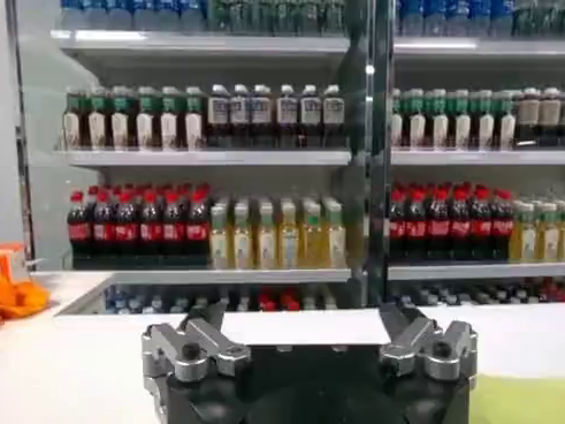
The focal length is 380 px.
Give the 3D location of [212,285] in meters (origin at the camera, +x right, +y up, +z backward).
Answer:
(-0.252, -0.263, -1.363)

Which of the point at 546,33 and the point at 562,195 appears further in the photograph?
the point at 562,195

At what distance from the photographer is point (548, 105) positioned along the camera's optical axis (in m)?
1.202

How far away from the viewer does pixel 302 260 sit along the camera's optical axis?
118.4cm

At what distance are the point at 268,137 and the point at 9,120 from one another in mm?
1288

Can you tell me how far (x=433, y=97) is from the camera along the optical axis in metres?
1.202

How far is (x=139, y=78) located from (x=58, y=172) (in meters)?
0.465

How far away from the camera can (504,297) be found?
131.6 cm

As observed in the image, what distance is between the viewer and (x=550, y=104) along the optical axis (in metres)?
1.201

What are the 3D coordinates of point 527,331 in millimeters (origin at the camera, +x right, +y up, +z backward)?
(377, -183, -578)

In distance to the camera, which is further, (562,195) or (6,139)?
(6,139)

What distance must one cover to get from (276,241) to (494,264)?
68.6cm

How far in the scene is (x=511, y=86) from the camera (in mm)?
1406

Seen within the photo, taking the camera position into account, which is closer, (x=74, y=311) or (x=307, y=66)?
(x=74, y=311)

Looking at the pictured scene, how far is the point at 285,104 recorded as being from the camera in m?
1.167

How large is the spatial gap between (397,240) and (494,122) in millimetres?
488

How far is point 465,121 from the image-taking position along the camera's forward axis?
1190mm

